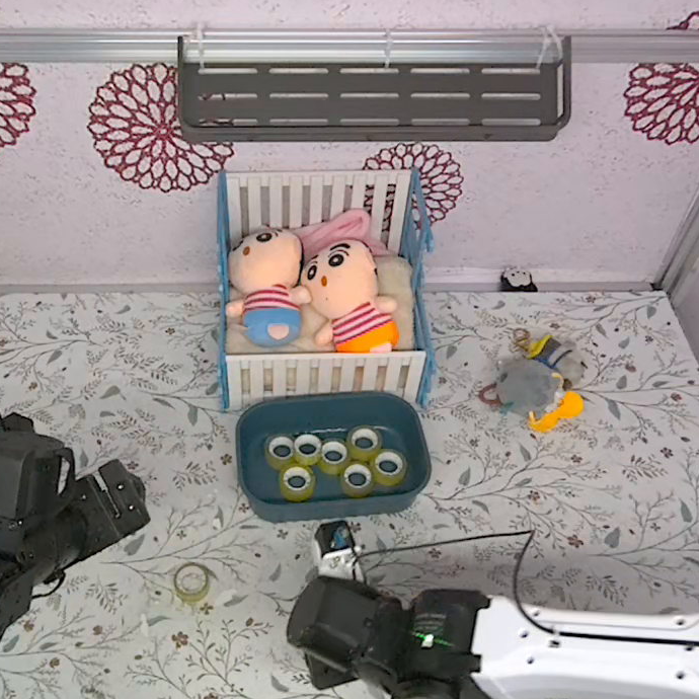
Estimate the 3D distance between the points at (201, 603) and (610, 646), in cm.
52.7
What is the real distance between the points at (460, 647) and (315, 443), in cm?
48.2
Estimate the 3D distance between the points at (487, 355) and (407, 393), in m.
0.17
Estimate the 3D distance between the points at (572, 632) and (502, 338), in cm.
72.1
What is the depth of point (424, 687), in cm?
55.9
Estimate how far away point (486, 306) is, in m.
1.23
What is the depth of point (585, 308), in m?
1.23
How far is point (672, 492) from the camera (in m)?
1.00
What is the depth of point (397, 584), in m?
0.92
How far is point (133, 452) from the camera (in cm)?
104.8
